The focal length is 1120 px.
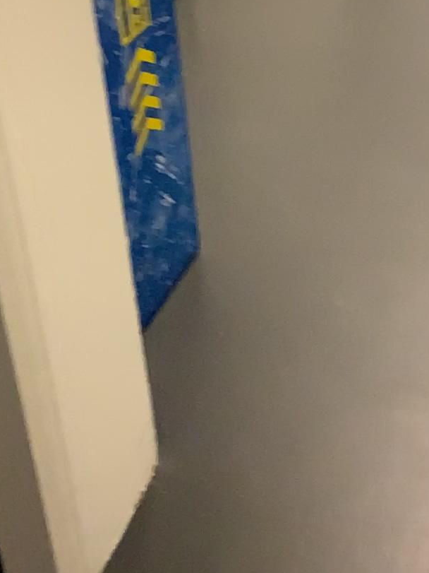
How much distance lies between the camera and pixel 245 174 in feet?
9.57

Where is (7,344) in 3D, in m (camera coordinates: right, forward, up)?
(-0.25, 1.39, -0.07)

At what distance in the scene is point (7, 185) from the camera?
139cm

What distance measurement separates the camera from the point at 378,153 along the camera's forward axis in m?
2.96

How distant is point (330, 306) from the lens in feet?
7.91

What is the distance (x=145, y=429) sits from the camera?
1958mm

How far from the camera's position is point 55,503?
5.12ft

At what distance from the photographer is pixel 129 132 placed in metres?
2.15

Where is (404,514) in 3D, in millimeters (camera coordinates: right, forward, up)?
(320, 1912, -380)

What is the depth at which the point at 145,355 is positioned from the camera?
2284 mm

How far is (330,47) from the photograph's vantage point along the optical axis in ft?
11.7
